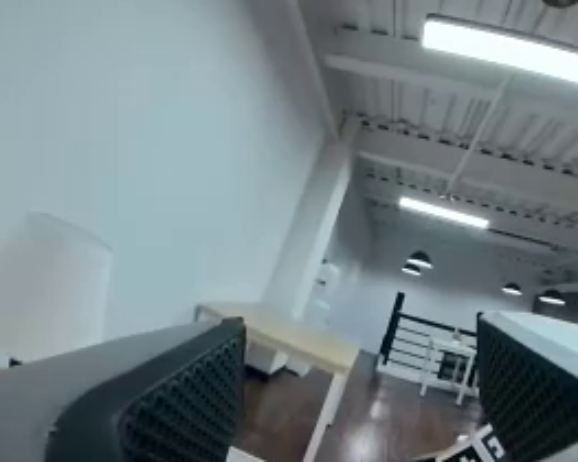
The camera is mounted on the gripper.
- How far away from the viewer does the spot at pixel (416, 130) sit in meters? Round it. Reply in plain English.
- The depth is 3.2 metres.
- Distance from camera: which is greater, the spot at pixel (576, 34) or the spot at pixel (280, 368)? Reply in plain English.
- The spot at pixel (280, 368) is deeper.
- which one is more distant the spot at pixel (282, 276) or the spot at pixel (339, 423)
Reply in plain English.
- The spot at pixel (282, 276) is the farther one.
- So how far away from us is the spot at pixel (565, 130) in this picture in meters? Round it. Reply in plain English.
- The camera is 2.1 metres from the spot at pixel (565, 130).
- Work out how far the spot at pixel (383, 223) is from the spot at pixel (416, 130). In meters, please. Round it. Reply in plain English.
- About 1.9 metres, straight-line.
- distance camera the spot at pixel (383, 223)
In meters, please. Round it. Reply in plain English.
- 4.8 metres from the camera.
